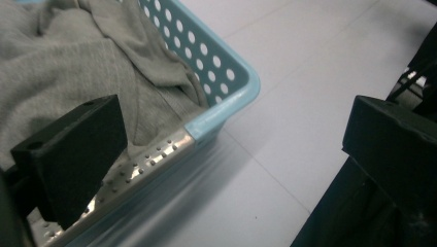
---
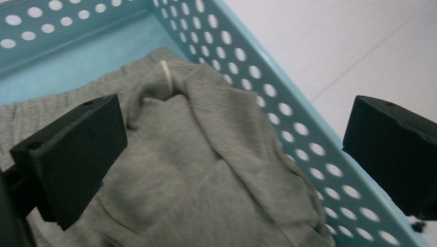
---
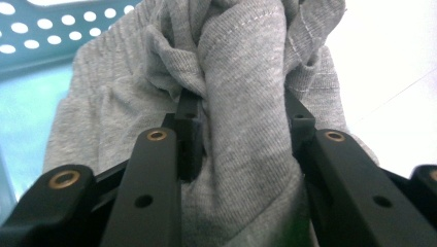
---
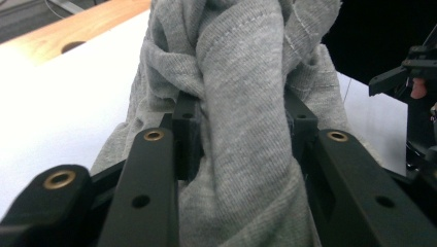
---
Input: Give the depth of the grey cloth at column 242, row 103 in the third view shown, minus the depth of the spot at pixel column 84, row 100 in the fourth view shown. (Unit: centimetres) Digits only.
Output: -19.8
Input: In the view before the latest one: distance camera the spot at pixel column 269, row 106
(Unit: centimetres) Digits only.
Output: 7.9
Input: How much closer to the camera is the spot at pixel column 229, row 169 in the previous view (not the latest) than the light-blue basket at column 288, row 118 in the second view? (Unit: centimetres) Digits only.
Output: 5.7
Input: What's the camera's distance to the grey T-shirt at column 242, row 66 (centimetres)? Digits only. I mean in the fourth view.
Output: 8.0
